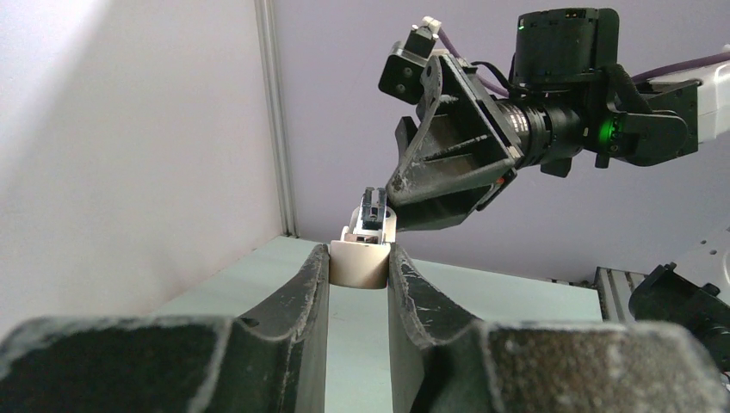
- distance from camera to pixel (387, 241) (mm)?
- Looks like 142 millimetres.
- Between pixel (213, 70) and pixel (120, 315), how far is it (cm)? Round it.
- It's about 48 centimetres.
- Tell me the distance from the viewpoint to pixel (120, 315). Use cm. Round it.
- Maybe 61 centimetres.
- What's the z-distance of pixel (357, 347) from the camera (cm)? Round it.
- I'd say 54 centimetres.
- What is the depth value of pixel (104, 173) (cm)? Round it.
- Pixel (104, 173) sits about 57 centimetres away.
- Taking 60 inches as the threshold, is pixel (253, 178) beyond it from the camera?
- no
